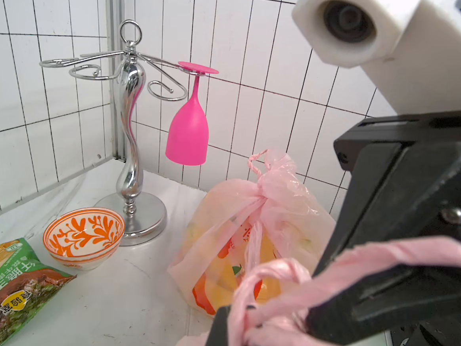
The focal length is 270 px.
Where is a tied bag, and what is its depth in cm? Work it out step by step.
Location: (230, 223)
Opposite edges: (178, 284), (309, 194)
Size in pixels = √((309 - 178)² + (284 - 194)²) = 159 px
True size ≈ 23.2 cm
Distance = focal length × true size / size in pixels = 270 × 23.2 / 159 = 39.4 cm
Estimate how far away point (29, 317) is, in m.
0.340
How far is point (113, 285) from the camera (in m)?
0.416
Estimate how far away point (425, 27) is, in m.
0.083
